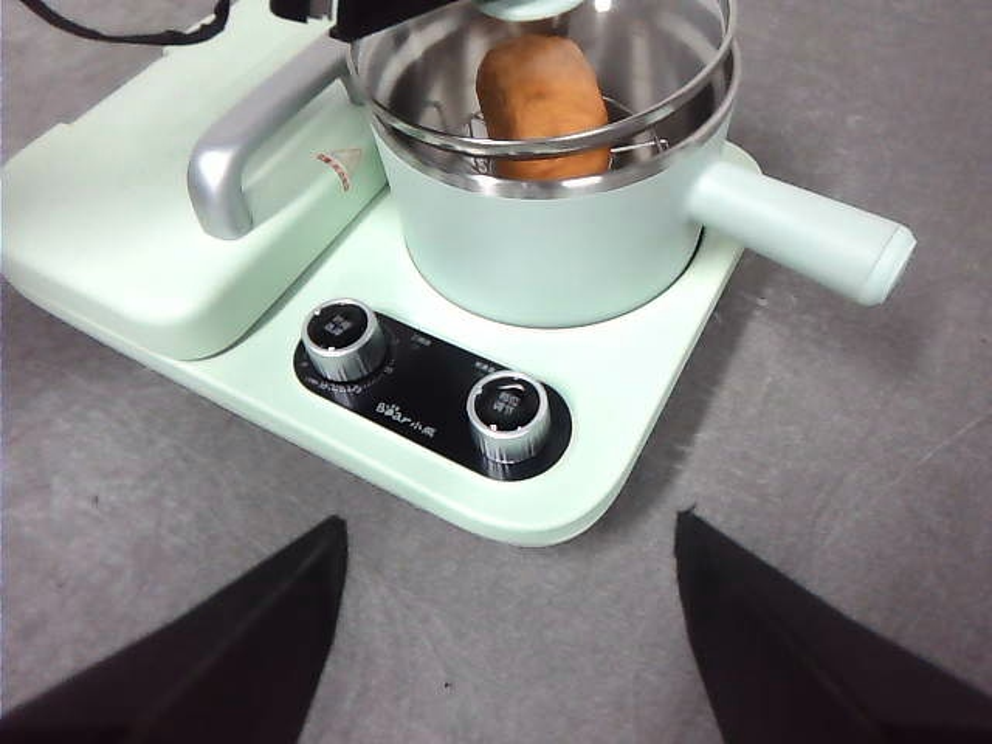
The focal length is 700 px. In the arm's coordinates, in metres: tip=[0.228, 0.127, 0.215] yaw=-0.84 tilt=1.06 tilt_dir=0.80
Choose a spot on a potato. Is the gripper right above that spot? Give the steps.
Potato: pixel (541, 92)
Going straight down, the gripper lands: below the image
Gap right in the image ≈ 0.007 m
Gap up in the image ≈ 0.221 m
Image right, in the arm's axes = (cos(yaw), sin(yaw)) = (cos(-0.84), sin(-0.84)) = (0.667, -0.745)
Image up, in the arm's axes = (-sin(yaw), cos(yaw)) = (0.745, 0.667)
Move = gap right × image right + gap up × image up = 0.007 × (0.667, -0.745) + 0.221 × (0.745, 0.667) = (0.169, 0.142) m
Goal = tip + move = (0.228, 0.127) + (0.169, 0.142) = (0.397, 0.269) m
Distance to move = √(0.169² + 0.142²) = 0.221 m
Lined up (within 0.02 m)? 0.221 ≥ 0.02, so no
